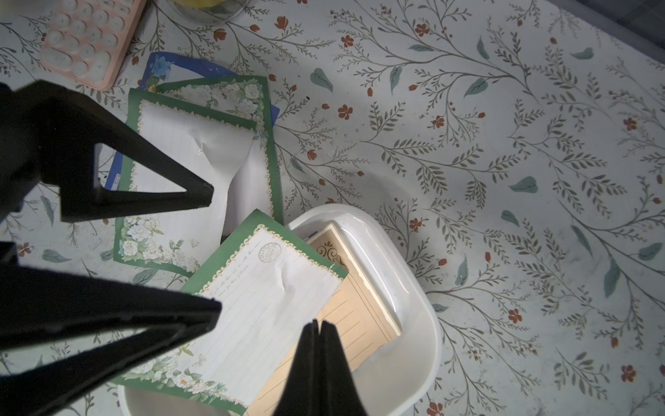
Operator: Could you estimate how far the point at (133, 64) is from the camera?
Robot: 26.9 cm
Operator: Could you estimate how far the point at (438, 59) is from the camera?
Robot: 27.6 cm
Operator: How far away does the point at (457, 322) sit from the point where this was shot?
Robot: 25.5 cm
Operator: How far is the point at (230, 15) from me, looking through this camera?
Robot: 27.4 cm
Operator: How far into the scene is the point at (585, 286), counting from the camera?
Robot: 25.8 cm
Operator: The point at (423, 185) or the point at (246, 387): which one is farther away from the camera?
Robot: The point at (423, 185)
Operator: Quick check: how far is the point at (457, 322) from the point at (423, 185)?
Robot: 14.6 cm
